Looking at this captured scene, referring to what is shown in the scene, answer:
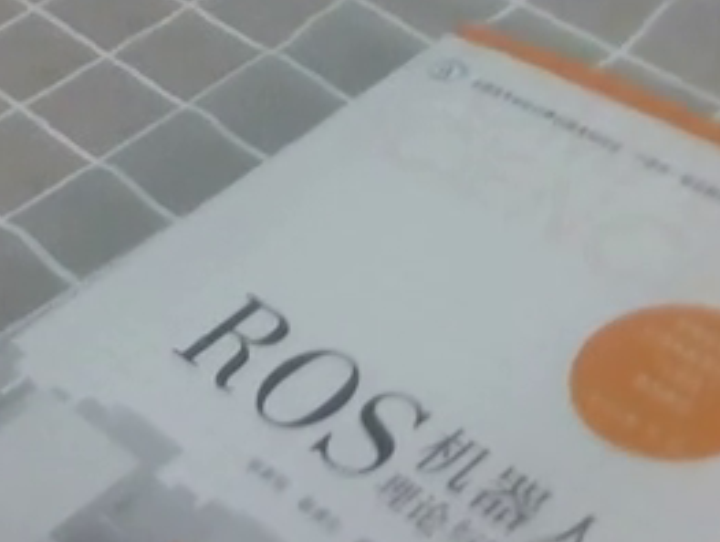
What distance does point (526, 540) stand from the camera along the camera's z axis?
36.9 cm

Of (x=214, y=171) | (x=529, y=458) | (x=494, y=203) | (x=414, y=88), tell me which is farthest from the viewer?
(x=214, y=171)

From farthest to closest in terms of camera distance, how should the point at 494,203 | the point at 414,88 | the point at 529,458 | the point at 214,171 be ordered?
the point at 214,171
the point at 414,88
the point at 494,203
the point at 529,458

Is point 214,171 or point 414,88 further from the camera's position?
point 214,171

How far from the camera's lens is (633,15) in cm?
57.8

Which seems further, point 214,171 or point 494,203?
point 214,171

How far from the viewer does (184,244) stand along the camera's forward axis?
45.9cm

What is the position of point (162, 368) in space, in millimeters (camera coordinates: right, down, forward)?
(-51, 25, 423)

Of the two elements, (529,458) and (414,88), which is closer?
(529,458)

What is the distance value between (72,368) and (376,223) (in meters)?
0.092

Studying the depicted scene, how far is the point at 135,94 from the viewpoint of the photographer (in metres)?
0.582

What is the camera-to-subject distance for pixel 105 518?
0.388 metres

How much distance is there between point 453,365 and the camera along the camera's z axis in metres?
0.411

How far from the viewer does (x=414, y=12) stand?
23.51 inches

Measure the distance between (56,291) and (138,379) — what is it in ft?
0.326

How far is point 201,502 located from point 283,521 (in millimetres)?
21

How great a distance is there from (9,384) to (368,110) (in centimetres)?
13.8

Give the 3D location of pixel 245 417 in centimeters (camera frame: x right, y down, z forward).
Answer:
(-2.8, 3.6, 40.7)

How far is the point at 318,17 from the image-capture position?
602mm

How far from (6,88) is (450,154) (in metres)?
0.198

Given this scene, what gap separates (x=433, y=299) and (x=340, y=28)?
0.194m

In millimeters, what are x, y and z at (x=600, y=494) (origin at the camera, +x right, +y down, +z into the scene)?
(55, 51, 376)

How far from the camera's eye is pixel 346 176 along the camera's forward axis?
1.547ft
